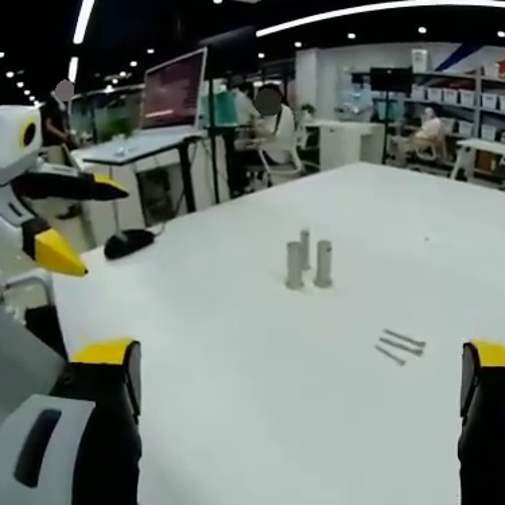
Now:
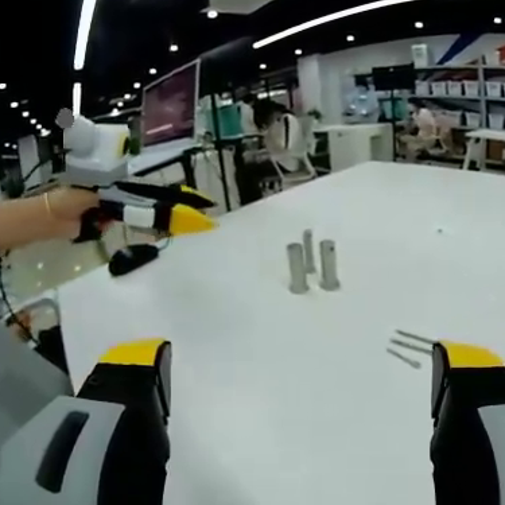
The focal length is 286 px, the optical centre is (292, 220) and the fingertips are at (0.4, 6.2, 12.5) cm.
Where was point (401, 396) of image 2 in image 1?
[390, 394]
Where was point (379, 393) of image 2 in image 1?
[369, 388]
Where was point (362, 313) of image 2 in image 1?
[354, 311]
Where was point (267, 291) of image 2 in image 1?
[261, 284]
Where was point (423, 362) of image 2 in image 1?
[409, 361]
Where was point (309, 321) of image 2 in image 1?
[301, 316]
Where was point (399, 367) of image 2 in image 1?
[387, 365]
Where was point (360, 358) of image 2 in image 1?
[351, 354]
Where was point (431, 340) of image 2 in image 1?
[416, 340]
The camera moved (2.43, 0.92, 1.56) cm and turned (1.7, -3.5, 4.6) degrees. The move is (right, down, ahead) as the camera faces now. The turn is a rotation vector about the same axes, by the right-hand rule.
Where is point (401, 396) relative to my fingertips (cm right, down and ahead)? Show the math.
Match in image 1: (390, 394)
Lens distortion: large, but it has little effect on this depth
With the camera's turn undone = (390, 394) rotated by (-1.7, 3.5, -4.6) degrees = (427, 401)
Shift in x = 427 - 401 = 26 px
Pixels from centre = 427 - 292 = 135 px
Depth = (focal length * move right - pixels from centre * move ahead) / shift = (286 * 2.43 - 135 * 1.56) / 26 = (694.98 - 210.6) / 26 = 484.38 / 26 = 18.6 cm
Right of the camera ≈ 8.8 cm
Down from the camera ≈ 14.2 cm
From the fingertips = (right, down, depth) - fingertips = (8.8, 14.2, 18.6) - (0.4, 6.2, 12.5) = (8.4, 8.0, 6.1) cm
If I closed now, would that point be between the fingertips? no
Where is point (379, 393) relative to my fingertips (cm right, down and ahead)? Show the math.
Match in image 1: (369, 388)
Lens distortion: large, but it has little effect on this depth
With the camera's turn undone = (369, 388) rotated by (-1.7, 3.5, -4.6) degrees = (404, 395)
Shift in x = 404 - 379 = 25 px
Pixels from centre = 404 - 292 = 112 px
Depth = (focal length * move right - pixels from centre * move ahead) / shift = (286 * 2.43 - 112 * 1.56) / 25 = (694.98 - 174.72) / 25 = 520.26 / 25 = 20.8 cm
Right of the camera ≈ 7.5 cm
Down from the camera ≈ 15.2 cm
From the fingertips = (right, down, depth) - fingertips = (7.5, 15.2, 20.8) - (0.4, 6.2, 12.5) = (7.1, 9.0, 8.3) cm
If I closed now, would that point be between the fingertips? no
